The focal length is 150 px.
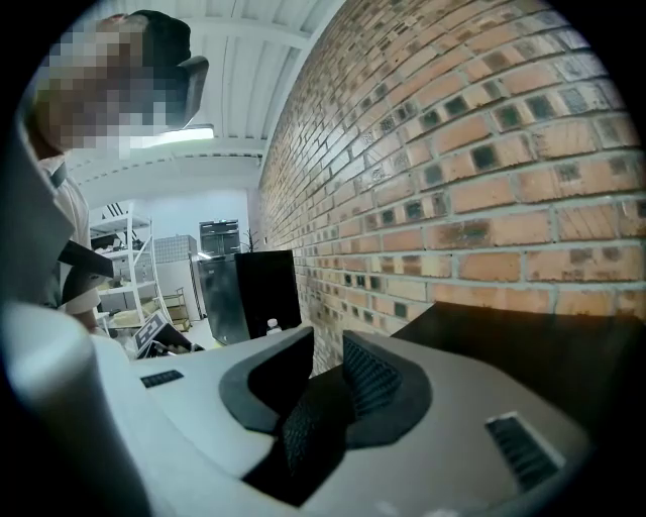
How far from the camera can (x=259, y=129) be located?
65.51 inches

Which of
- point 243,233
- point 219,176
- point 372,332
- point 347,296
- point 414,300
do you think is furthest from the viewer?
point 243,233

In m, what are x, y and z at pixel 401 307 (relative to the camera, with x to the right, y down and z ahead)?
(0.202, 0.139, 0.363)

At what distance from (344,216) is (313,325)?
73.9cm

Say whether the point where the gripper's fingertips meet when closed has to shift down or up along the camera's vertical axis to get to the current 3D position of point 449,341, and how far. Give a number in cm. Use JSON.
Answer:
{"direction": "down", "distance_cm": 5.3}

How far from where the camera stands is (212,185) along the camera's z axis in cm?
211.0

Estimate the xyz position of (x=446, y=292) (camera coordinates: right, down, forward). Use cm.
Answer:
(25.1, 7.7, 25.8)

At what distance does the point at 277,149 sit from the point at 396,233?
1.442m

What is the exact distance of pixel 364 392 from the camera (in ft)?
0.236

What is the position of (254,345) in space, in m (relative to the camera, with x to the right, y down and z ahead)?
(-0.041, 0.054, 0.078)

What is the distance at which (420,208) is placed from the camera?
29.0 cm

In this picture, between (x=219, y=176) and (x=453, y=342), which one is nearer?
(x=453, y=342)

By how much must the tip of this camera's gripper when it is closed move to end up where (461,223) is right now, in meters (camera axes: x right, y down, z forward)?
(0.260, -0.110, 0.114)

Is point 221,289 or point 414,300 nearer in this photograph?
point 414,300

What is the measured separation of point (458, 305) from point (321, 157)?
0.702 meters

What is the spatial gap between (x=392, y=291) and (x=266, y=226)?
195.7cm

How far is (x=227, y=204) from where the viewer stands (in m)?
2.993

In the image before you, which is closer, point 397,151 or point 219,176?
point 397,151

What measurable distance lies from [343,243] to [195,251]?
360.4 centimetres

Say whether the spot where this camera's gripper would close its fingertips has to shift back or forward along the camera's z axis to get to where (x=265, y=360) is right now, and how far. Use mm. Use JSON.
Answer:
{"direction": "back", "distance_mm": 43}

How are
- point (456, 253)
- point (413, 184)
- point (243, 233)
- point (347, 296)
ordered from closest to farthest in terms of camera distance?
1. point (456, 253)
2. point (413, 184)
3. point (347, 296)
4. point (243, 233)

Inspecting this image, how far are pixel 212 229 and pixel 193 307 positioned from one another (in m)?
1.702

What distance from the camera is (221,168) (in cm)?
199.2

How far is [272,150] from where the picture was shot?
142.6cm

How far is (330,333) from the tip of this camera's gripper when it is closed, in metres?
0.725

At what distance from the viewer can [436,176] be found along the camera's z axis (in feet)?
0.803

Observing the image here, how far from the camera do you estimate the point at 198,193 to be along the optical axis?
263.6cm
